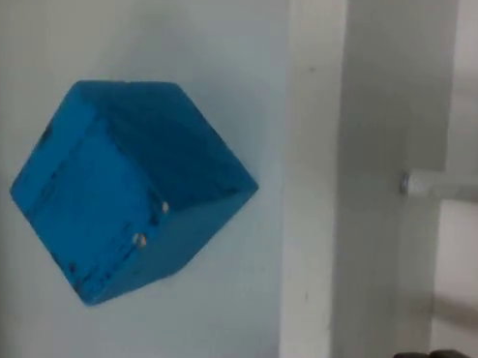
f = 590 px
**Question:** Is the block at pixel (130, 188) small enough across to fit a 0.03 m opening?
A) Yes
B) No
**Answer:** B) No

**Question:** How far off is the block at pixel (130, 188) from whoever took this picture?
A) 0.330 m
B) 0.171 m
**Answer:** B) 0.171 m

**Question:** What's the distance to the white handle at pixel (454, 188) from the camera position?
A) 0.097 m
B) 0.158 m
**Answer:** B) 0.158 m

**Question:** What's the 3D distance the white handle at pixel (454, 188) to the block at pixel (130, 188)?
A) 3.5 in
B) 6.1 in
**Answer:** A) 3.5 in

